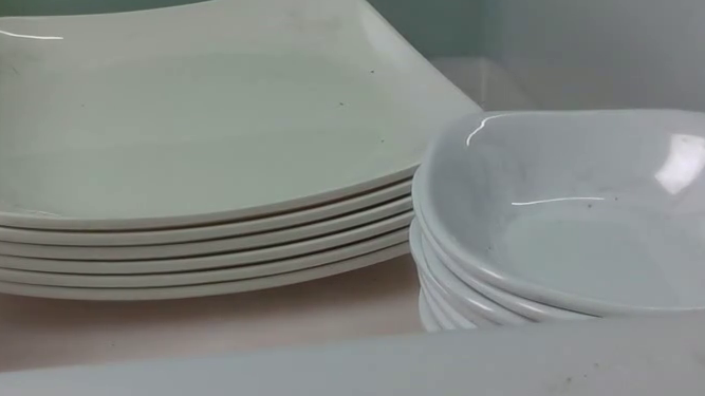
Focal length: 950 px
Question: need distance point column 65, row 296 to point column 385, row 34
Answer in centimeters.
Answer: 22.1 centimeters

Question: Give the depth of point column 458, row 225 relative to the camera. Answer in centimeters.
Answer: 32.9 centimeters

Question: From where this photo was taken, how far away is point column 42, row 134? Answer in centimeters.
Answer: 46.7 centimeters

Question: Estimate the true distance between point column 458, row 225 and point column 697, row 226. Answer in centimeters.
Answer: 8.2 centimeters

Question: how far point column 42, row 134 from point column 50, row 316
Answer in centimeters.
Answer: 11.7 centimeters

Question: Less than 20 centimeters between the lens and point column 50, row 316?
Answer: nope

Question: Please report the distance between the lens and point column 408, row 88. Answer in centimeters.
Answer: 46.3 centimeters

